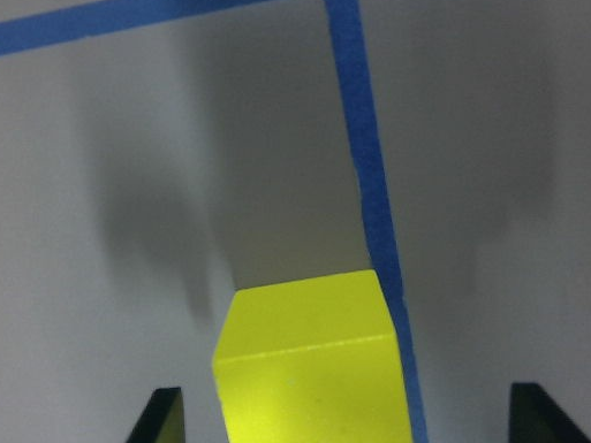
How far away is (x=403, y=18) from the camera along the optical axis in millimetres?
164

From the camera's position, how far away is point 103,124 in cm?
17.5

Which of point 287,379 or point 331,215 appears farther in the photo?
point 331,215

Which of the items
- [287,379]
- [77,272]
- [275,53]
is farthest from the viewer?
[77,272]

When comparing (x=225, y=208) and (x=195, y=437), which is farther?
(x=195, y=437)

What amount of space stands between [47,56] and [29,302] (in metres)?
0.085

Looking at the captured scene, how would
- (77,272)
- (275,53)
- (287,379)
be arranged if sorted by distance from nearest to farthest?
(287,379), (275,53), (77,272)

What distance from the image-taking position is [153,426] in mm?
126

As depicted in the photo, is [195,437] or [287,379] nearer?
[287,379]

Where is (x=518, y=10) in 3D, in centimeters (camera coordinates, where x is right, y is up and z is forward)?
(6.9, 6.5, 16.3)

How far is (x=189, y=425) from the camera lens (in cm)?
20.2

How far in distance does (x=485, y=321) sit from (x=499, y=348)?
0.46 inches

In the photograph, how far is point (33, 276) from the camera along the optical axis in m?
0.189

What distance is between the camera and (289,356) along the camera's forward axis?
14.1 cm

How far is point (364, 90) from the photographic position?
17.0 cm

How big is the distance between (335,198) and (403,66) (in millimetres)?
48

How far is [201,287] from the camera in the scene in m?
0.188

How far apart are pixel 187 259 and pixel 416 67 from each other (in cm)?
10.0

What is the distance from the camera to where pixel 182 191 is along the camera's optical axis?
18.0 cm

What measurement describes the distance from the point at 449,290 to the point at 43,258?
142 millimetres

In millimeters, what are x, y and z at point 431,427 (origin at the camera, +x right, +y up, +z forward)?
(50, -77, 200)

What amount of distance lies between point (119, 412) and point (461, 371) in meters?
0.127

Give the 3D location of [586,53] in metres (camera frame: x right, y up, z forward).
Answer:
(0.092, 0.053, 0.165)
